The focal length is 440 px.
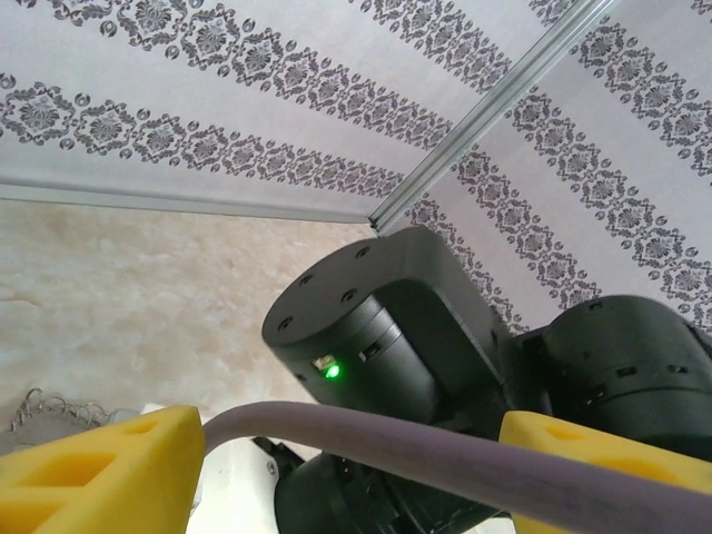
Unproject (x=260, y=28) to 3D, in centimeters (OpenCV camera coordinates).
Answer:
(-9.2, -25.3, 45.4)

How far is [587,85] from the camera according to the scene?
69.6cm

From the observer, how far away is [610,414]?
13.9 centimetres

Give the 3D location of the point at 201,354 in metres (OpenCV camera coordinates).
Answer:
(-0.150, 0.085, 0.446)

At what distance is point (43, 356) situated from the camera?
35.0cm

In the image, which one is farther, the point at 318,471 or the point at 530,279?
the point at 530,279

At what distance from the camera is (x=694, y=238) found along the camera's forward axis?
24.37 inches

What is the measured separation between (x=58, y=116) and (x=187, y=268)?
195mm

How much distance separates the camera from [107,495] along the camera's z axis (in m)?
0.060

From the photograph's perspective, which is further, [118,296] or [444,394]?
[118,296]

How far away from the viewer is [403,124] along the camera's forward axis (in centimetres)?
72.6

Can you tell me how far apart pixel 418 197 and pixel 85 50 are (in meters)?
0.635

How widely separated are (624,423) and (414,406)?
6.5cm

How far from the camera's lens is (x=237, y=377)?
45.6 cm

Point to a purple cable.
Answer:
(445, 462)

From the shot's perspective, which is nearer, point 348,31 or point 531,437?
point 531,437

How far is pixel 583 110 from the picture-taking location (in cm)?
70.2

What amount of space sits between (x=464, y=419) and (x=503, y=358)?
26 millimetres
